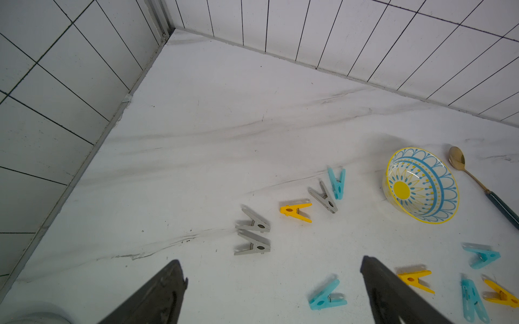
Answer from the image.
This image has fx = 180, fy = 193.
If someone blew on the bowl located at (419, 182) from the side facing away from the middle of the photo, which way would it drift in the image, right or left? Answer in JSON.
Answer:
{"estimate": "left"}
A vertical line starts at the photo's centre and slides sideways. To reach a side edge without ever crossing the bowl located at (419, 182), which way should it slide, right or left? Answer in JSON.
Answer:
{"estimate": "left"}
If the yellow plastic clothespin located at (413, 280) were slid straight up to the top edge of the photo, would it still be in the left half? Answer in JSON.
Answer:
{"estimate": "no"}
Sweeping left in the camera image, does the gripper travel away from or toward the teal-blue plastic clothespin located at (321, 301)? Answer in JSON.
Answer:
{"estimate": "away from"}
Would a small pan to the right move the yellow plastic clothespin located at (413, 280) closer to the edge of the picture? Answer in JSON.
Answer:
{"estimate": "no"}
